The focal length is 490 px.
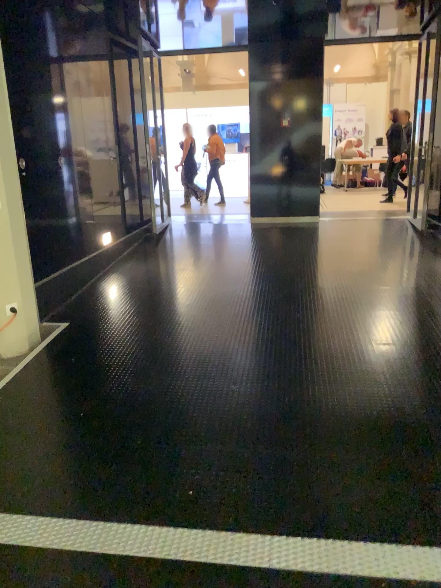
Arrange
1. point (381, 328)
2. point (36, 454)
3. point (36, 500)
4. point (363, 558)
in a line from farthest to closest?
1. point (381, 328)
2. point (36, 454)
3. point (36, 500)
4. point (363, 558)

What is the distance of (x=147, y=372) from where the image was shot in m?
3.28

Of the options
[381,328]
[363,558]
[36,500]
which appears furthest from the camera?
[381,328]

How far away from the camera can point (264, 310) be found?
13.9ft

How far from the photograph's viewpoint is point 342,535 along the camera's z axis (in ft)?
6.37

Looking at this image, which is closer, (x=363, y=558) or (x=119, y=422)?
(x=363, y=558)

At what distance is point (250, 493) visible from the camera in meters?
2.17

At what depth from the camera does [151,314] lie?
4270 millimetres

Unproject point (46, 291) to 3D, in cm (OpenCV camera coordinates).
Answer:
(-168, -1, 467)

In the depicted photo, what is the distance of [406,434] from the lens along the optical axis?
8.28ft

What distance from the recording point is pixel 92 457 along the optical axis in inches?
96.7

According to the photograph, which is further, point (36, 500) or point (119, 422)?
point (119, 422)

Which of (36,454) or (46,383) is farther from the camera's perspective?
(46,383)

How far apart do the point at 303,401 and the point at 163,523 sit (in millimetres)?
1144

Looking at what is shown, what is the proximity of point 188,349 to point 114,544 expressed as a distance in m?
1.75

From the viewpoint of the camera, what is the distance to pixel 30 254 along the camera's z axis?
473cm

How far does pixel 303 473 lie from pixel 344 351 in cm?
132

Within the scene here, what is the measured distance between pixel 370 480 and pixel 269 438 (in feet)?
1.78

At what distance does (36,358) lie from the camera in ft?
11.5

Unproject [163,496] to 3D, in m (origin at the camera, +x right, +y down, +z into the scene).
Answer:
(-0.26, 0.91, 2.18)

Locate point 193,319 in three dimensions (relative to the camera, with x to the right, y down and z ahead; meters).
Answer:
(-0.24, 0.23, 4.13)

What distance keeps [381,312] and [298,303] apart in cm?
70

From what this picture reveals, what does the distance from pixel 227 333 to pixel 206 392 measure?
886mm
